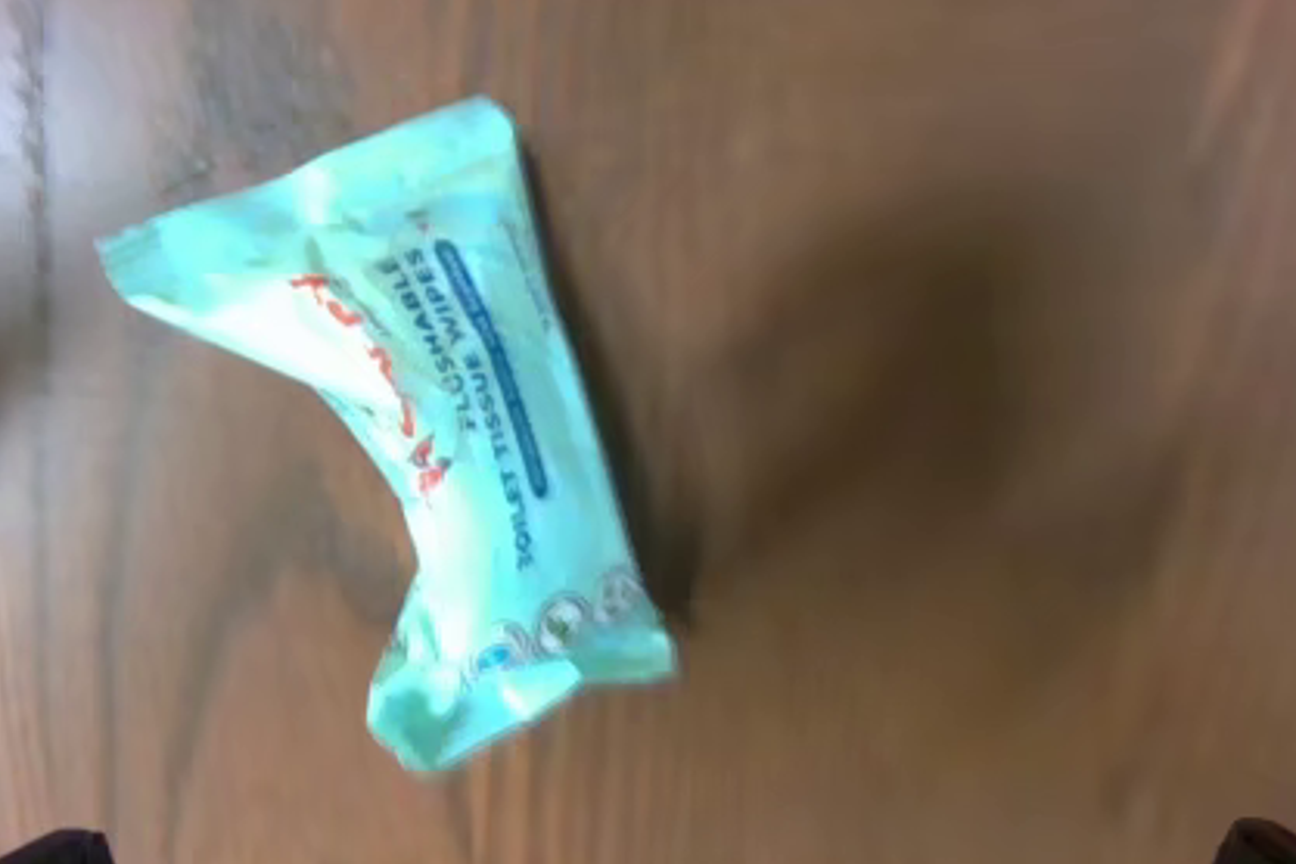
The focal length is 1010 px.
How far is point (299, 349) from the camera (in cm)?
16.7
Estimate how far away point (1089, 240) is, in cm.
24.2
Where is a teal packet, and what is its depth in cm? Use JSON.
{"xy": [352, 271], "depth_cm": 16.8}
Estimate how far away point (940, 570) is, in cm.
25.9
